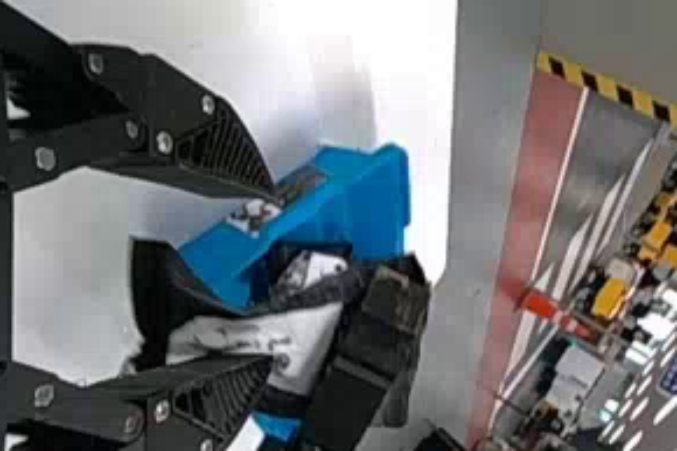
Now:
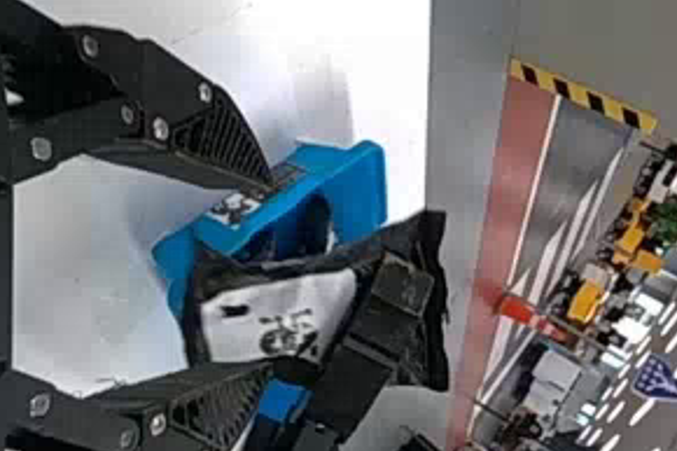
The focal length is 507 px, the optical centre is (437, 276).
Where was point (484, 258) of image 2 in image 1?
[507, 253]
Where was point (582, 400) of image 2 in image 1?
[605, 397]
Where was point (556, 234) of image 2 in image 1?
[581, 230]
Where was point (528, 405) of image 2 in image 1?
[550, 400]
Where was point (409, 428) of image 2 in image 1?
[430, 422]
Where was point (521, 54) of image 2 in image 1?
[549, 46]
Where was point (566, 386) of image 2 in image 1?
[588, 382]
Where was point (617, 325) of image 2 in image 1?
[642, 321]
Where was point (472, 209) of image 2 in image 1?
[496, 203]
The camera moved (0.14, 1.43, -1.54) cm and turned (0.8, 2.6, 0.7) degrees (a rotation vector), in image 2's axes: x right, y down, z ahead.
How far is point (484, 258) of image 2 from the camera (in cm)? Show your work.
In image 1: (507, 253)
Lens distortion: small
Corrected for the turn = (507, 253) rotated by (-0.8, -2.6, -0.7) degrees = (483, 259)
Shift in x = 483 - 484 = -1 px, too small to triangulate
Depth by eye ≈ 411.6 cm
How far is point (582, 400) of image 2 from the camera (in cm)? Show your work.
In image 1: (605, 397)
Lens distortion: small
Corrected for the turn = (605, 397) rotated by (-0.8, -2.6, -0.7) degrees = (582, 401)
Shift in y = 401 - 400 = 1 px, too small to triangulate
Depth by eye ≈ 853.6 cm
